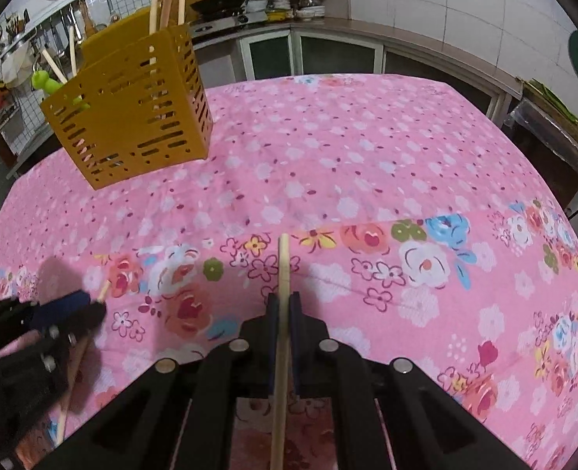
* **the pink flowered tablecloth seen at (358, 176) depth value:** 7 in.
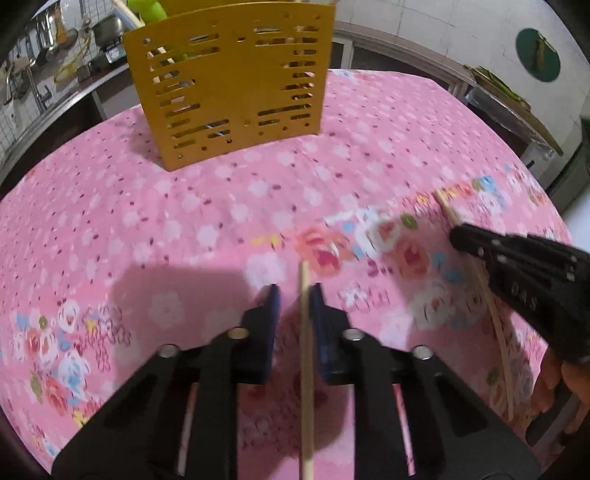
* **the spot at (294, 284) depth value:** 5 in.
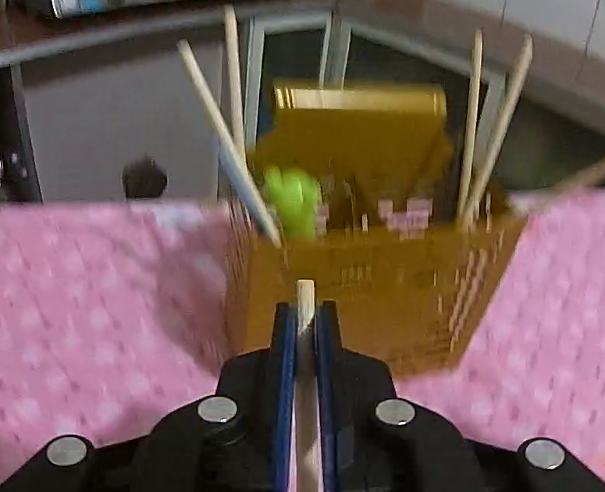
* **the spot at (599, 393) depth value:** 12 in.
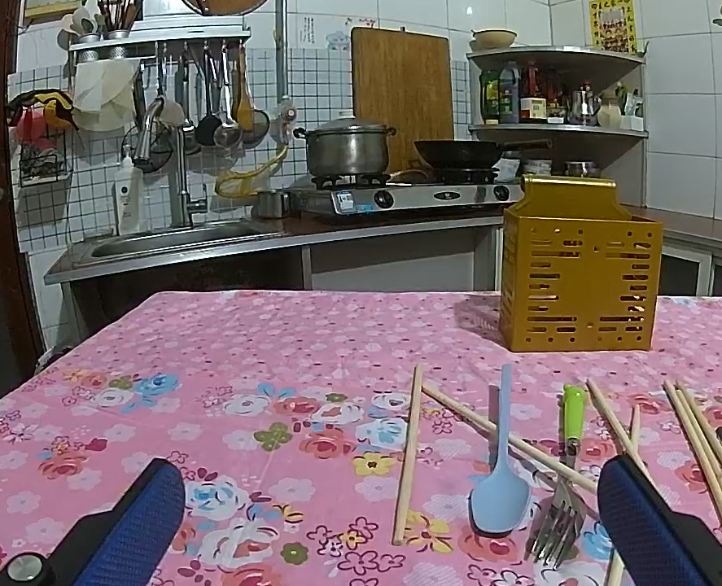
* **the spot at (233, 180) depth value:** 63 in.
